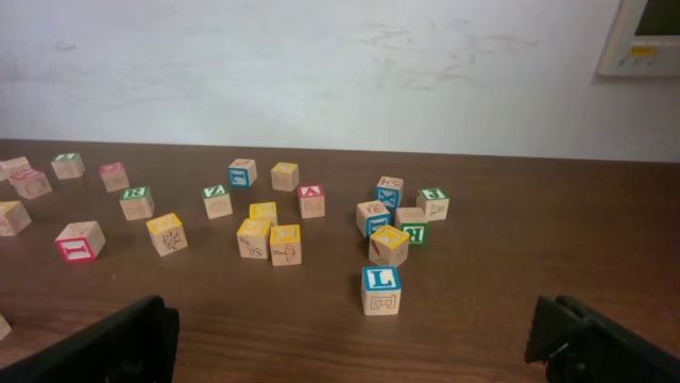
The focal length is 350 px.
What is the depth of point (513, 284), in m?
0.339
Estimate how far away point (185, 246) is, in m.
0.392
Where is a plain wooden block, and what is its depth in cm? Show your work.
Pixel: (138, 205)
Opposite edges: (134, 188), (139, 218)
Apparent size = √((139 - 134)² + (218 - 188)²) = 30 px
True size ≈ 3.8 cm
Distance = focal length · true size / apparent size = 350 · 3.8 / 30 = 44.3 cm
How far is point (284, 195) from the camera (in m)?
0.495
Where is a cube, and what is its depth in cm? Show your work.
Pixel: (284, 239)
Opposite edges: (284, 226), (286, 264)
Apparent size = √((286 - 284)² + (264 - 226)²) = 38 px
True size ≈ 4.0 cm
Distance = focal length · true size / apparent size = 350 · 4.0 / 38 = 36.8 cm
